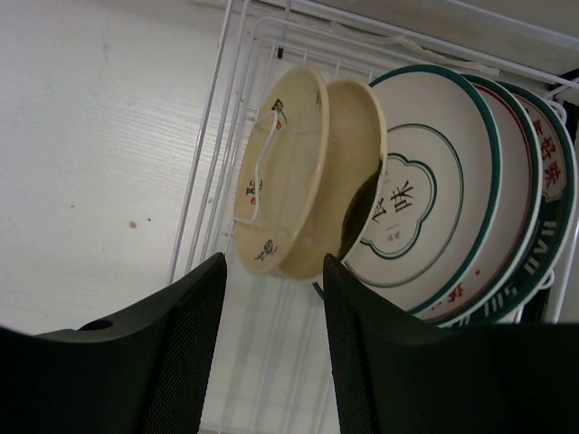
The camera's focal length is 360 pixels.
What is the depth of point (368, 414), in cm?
7.2
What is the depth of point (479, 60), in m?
0.350
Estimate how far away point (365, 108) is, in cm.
22.4
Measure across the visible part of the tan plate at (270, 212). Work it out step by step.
Physical span ≈ 14.3 cm
Edge pixels: (256, 273), (307, 66)
Span in the image = √((307 - 256)² + (273 - 66)²) = 213 px
